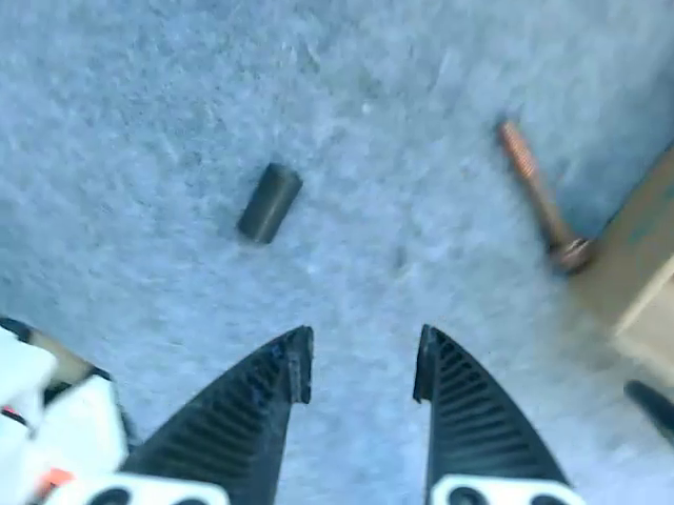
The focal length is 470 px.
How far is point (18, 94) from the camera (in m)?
0.215
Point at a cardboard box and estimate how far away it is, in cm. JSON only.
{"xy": [626, 288], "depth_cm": 19.0}
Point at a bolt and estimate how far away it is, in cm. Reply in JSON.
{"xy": [570, 251], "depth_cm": 21.6}
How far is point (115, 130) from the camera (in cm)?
21.8
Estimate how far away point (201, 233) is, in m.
0.230
